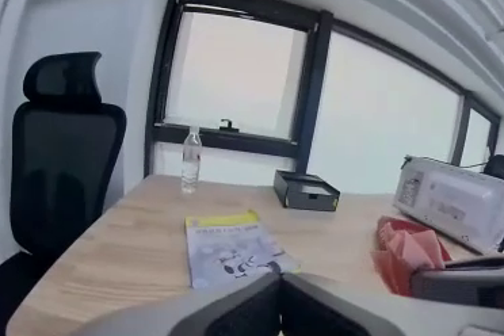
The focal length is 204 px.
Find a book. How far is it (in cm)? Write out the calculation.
Position in the image: (228, 244)
Edges: (187, 253), (275, 243)
Size in the image = √((275 - 187)² + (253 - 243)²) = 89 px
Real size ≈ 18.2 cm
Distance from the camera = focal length · real size / size in the image = 204 · 18.2 / 89 = 41.7 cm
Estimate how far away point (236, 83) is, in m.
1.157
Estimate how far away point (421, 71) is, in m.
1.421
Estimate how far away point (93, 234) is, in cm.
34.3
